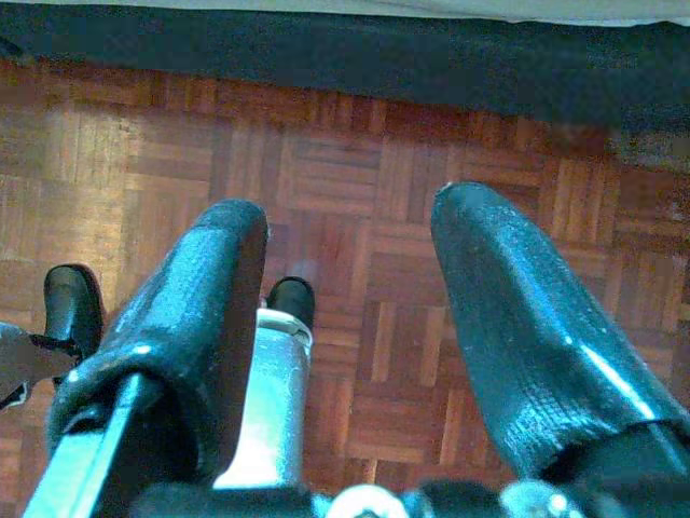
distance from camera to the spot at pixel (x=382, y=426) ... 684 millimeters.
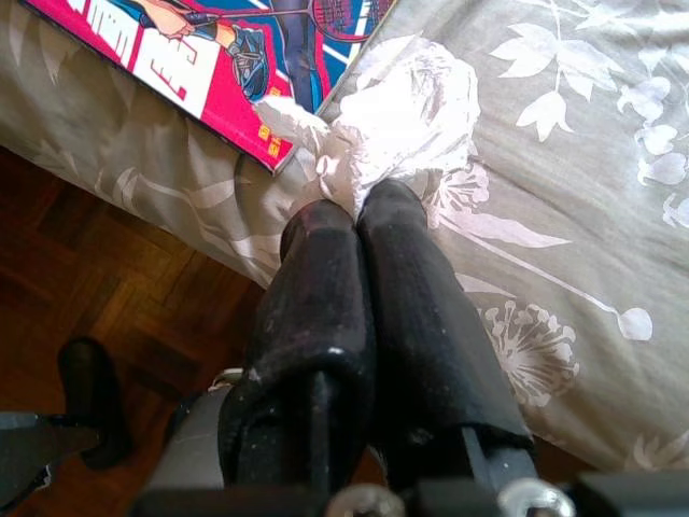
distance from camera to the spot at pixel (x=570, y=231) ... 256 millimeters.
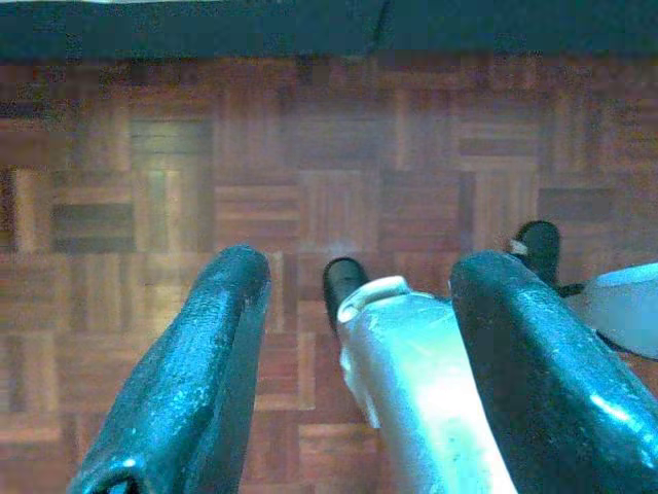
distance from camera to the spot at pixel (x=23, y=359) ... 646 millimeters.
